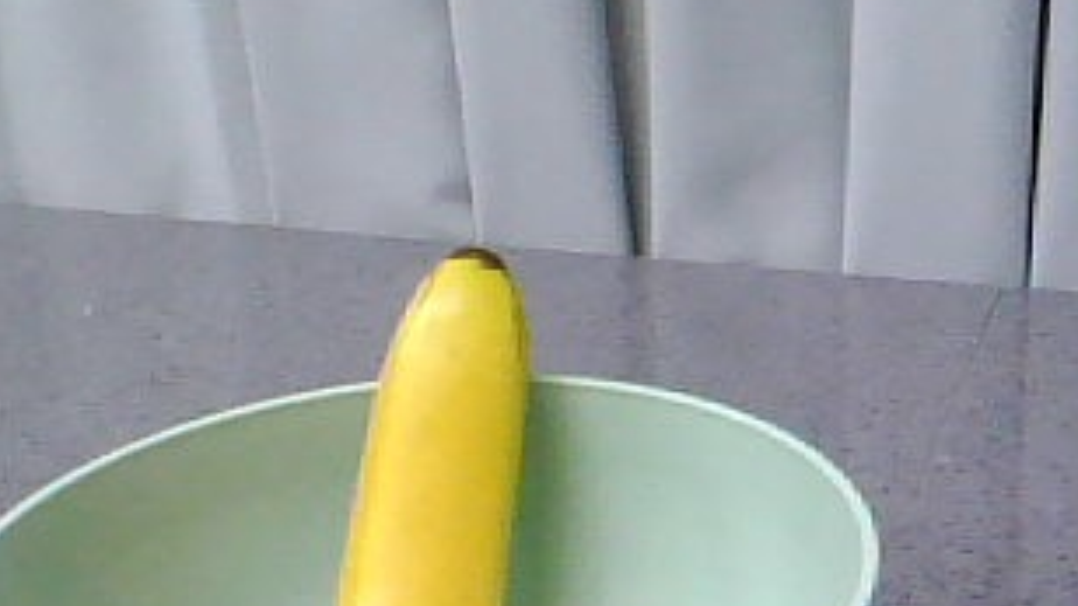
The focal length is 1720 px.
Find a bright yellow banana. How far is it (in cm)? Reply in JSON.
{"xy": [442, 464], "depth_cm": 42.2}
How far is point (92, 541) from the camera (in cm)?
41.3
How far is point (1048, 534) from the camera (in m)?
0.590
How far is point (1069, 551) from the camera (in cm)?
57.7
